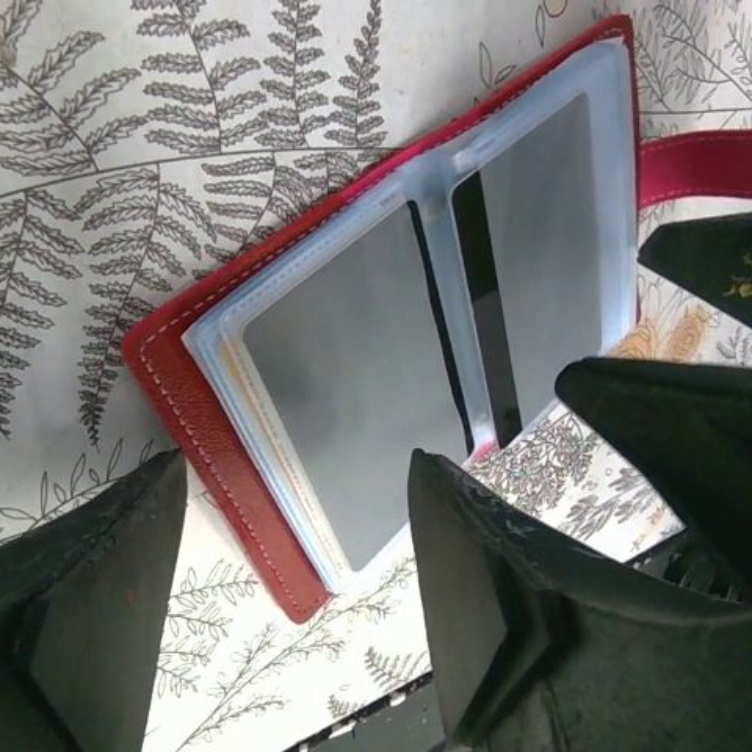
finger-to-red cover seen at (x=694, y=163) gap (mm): 152
